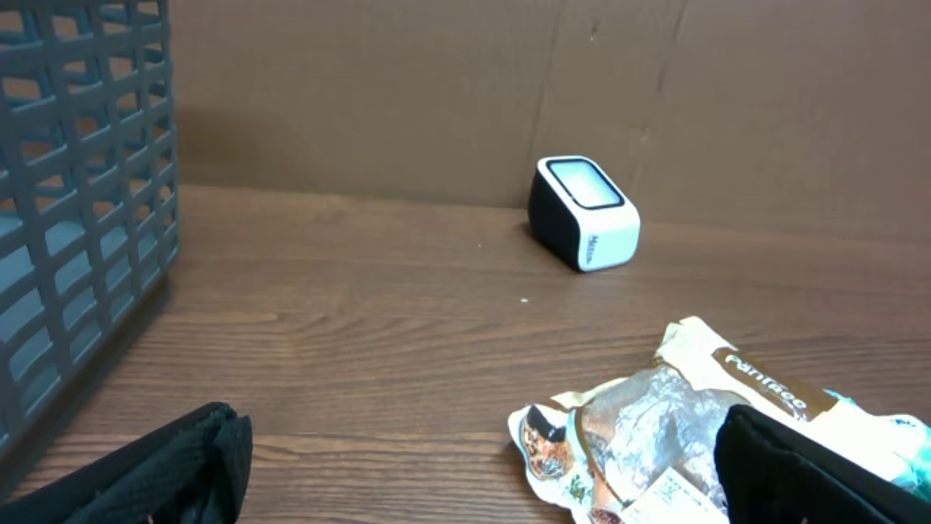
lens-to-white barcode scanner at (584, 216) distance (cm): 49.2
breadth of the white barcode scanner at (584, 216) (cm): 14.3
